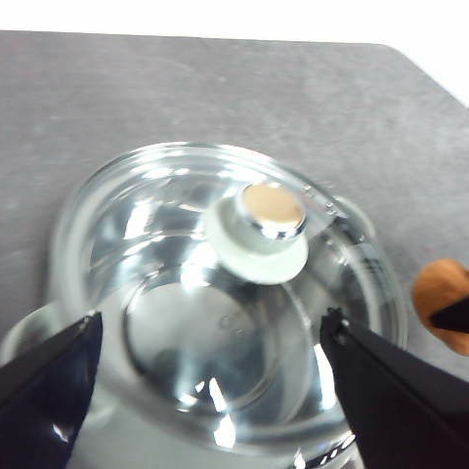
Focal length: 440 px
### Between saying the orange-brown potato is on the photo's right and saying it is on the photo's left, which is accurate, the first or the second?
the first

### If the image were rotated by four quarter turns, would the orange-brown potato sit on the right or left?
right

